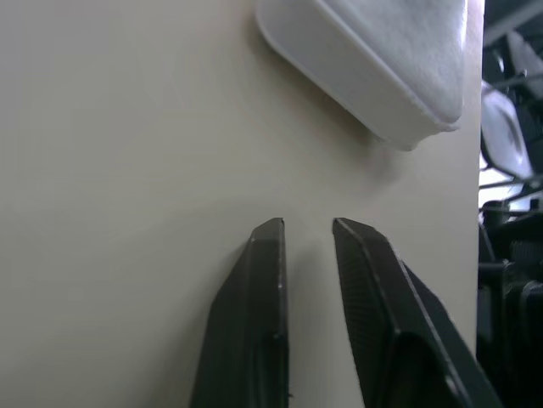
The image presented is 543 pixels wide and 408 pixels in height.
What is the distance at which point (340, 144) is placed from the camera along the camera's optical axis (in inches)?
5.28

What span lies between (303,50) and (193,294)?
82 millimetres

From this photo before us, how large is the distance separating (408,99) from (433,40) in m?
0.03

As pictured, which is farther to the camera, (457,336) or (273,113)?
(273,113)

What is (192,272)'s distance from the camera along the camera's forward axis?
0.278ft

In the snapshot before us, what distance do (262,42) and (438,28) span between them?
6.8 cm

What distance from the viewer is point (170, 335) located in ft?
0.26

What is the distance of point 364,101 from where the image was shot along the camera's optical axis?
0.12 metres

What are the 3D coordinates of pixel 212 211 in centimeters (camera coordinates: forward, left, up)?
(9.3, 1.6, -0.2)

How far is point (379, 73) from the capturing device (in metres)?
0.10

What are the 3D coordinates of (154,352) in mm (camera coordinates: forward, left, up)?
(75, 26, -33)

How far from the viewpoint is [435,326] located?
0.198ft

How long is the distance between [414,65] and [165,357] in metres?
0.11

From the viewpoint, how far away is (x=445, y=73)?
121 mm

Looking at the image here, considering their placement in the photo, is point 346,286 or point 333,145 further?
point 333,145

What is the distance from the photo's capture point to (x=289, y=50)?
11.0 cm

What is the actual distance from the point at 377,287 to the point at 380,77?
0.235 ft

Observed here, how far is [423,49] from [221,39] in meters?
0.07

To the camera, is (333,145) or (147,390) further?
(333,145)

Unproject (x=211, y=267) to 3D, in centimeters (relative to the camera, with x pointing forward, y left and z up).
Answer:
(8.7, 1.6, -1.6)

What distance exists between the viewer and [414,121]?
119mm
